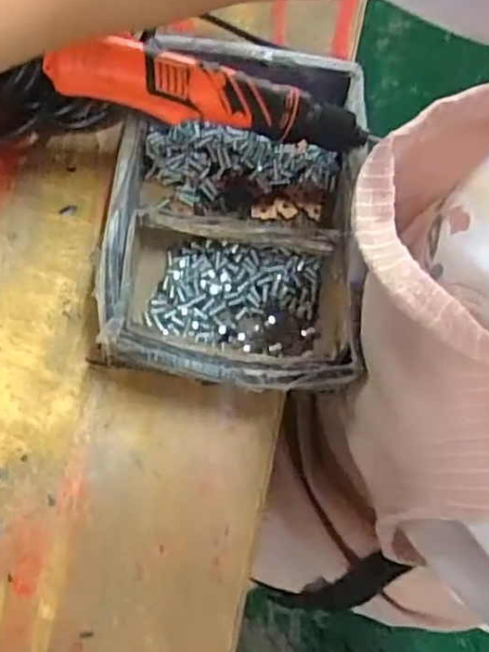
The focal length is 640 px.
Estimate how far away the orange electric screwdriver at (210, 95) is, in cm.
44.9
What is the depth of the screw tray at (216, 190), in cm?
46.7
